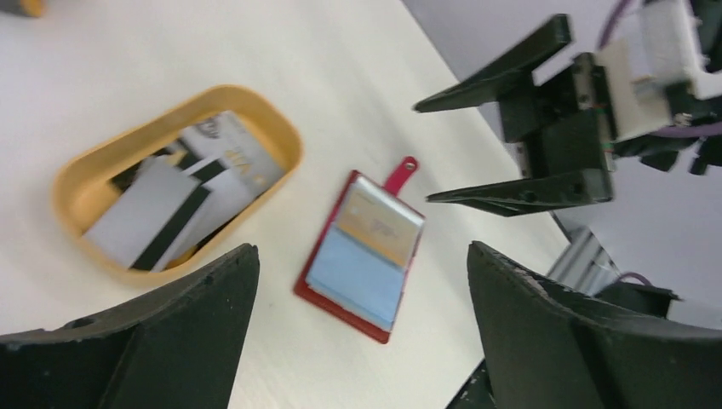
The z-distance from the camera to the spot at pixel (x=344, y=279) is 34 cm.
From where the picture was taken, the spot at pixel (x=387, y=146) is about 46 cm away.
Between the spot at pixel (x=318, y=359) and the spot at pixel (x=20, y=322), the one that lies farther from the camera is the spot at pixel (x=318, y=359).
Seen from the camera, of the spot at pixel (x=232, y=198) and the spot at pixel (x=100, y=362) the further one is the spot at pixel (x=232, y=198).
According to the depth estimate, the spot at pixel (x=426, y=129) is 52 cm from the camera.
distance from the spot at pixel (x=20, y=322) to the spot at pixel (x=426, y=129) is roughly 46 cm
